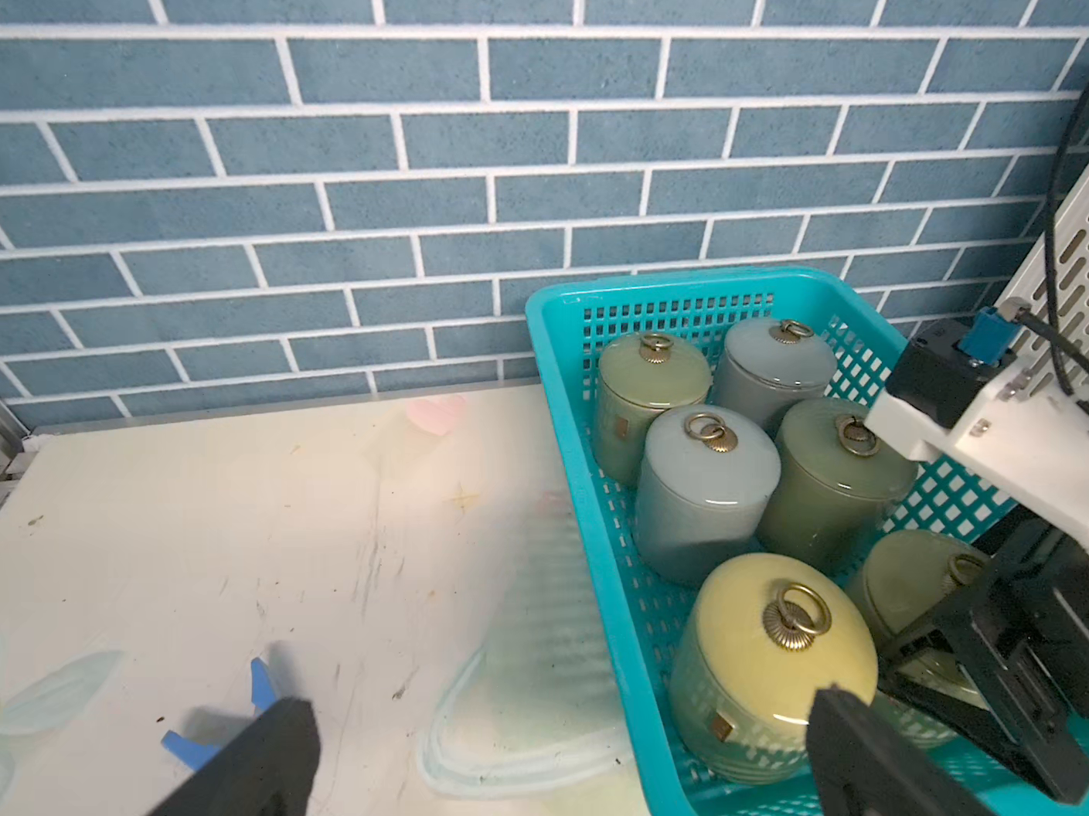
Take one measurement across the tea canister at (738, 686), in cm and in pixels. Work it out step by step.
True size ≈ 10.8 cm
Opposite edges: (682, 740), (840, 590)
Size in the image = √((840 − 682)² + (740 − 590)²) = 218 px
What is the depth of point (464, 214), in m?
0.41
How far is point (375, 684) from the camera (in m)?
0.31
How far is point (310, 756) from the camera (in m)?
0.09
